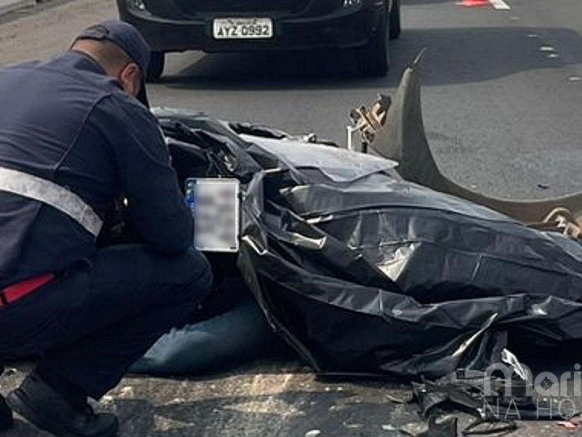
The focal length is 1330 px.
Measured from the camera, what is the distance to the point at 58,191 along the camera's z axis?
3.75 meters

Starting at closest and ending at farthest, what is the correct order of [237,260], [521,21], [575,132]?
[237,260]
[575,132]
[521,21]

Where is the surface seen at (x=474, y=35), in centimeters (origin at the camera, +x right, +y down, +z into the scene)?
(192, -192, 1391)

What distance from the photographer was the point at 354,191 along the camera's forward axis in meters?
4.62

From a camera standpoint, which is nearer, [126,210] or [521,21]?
[126,210]

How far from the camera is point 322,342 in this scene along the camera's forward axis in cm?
433

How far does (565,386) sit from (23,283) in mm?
1768

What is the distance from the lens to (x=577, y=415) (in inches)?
161

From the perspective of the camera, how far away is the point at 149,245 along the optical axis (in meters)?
3.99

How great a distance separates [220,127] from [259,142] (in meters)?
0.16

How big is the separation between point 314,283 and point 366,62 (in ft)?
21.1

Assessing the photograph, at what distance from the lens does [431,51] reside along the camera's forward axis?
12669 mm

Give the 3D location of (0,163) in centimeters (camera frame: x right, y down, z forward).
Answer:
(-81, -15, 371)

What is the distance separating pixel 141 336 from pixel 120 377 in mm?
141

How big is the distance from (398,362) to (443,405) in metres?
0.26

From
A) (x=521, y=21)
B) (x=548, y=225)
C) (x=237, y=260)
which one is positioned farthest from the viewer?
(x=521, y=21)

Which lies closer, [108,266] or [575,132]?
[108,266]

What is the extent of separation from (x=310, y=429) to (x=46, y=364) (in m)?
0.82

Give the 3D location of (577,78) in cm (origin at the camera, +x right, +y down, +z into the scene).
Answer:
(234, -114, 1089)

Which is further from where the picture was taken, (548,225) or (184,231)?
(548,225)

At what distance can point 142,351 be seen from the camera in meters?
4.06

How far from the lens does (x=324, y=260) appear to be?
4315 millimetres

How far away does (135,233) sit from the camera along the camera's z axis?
408 cm
